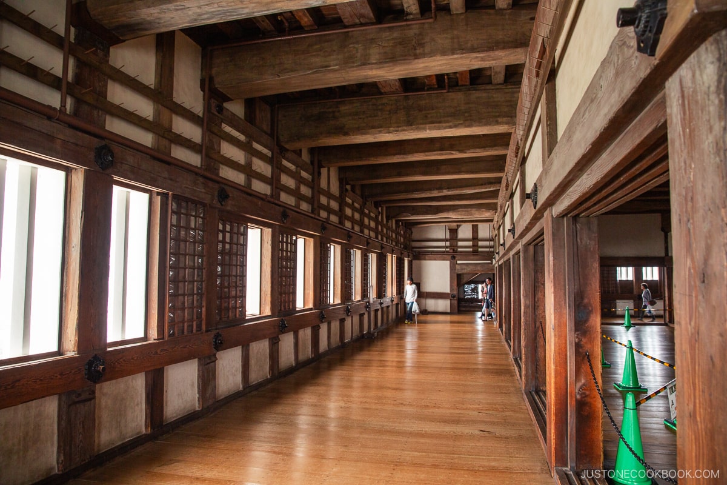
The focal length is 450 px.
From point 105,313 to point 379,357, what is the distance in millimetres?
4985

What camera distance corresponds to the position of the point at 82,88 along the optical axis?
295 cm

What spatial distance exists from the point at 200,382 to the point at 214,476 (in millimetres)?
1343

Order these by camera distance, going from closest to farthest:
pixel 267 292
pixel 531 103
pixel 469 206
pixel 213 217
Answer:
pixel 531 103, pixel 213 217, pixel 267 292, pixel 469 206

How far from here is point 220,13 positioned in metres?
3.11

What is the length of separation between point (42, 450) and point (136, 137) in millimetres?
2168

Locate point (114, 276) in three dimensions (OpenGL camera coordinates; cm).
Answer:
(-191, -26, -347)

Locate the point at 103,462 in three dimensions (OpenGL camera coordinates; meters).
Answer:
(-1.77, -1.50, -3.10)

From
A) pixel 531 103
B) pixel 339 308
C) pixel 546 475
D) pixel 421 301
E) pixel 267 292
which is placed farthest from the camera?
pixel 421 301

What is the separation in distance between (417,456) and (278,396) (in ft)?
6.78

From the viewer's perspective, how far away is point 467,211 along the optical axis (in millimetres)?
12141

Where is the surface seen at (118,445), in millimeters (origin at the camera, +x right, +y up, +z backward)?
(-1746, -1444, -3230)

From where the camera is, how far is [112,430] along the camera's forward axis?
126 inches

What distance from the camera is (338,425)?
399 cm

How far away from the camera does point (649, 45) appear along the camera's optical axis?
1082mm

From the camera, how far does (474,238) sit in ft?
52.3

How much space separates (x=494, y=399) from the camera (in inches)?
193

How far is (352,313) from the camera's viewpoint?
8.66m

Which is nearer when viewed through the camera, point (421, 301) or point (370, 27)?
point (370, 27)

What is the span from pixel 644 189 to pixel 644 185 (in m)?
0.10

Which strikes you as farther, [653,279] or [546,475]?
[653,279]

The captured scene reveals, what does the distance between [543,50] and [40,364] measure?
11.5ft

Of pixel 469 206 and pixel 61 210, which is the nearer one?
pixel 61 210
